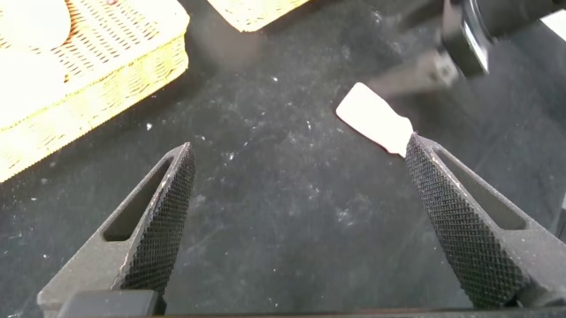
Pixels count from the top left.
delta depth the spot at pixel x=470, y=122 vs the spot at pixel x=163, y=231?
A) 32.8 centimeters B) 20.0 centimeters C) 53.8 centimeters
A
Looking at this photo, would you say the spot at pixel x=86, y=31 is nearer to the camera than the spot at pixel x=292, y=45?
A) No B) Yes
B
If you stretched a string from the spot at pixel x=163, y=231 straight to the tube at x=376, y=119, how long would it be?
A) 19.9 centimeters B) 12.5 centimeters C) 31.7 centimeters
C
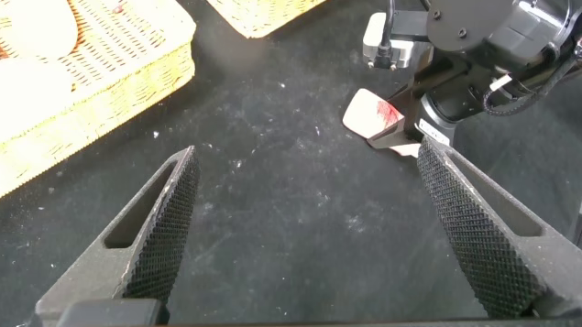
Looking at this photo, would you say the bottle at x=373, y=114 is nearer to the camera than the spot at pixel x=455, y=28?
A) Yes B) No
B
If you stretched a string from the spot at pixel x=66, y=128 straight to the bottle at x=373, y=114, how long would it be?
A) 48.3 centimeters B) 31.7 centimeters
B
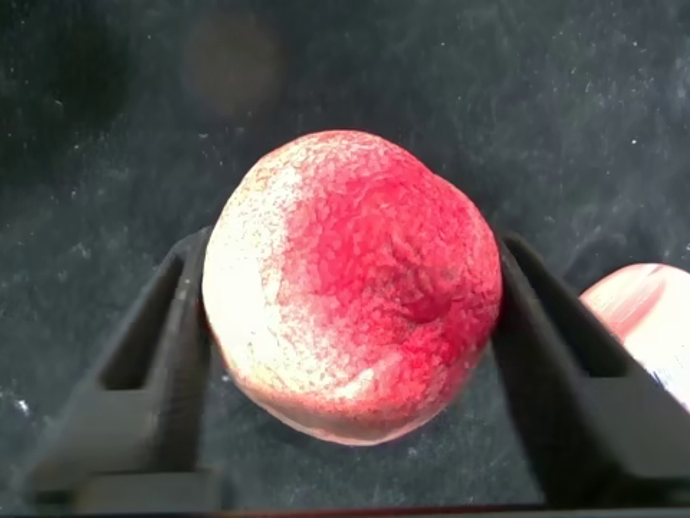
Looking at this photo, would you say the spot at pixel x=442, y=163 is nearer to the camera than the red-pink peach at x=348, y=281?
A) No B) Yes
A
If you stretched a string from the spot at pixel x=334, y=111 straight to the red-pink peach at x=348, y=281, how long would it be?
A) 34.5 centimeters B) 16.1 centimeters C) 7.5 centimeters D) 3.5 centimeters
C
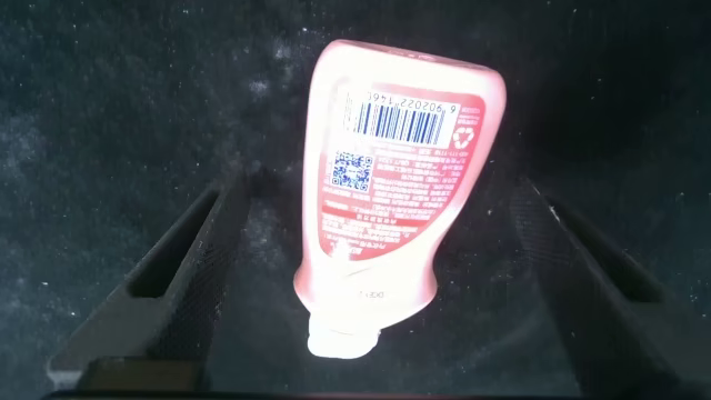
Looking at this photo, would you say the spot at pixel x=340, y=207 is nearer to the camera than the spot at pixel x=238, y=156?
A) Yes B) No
A
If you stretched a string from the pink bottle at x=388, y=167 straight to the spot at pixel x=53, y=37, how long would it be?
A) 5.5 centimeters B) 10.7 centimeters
B
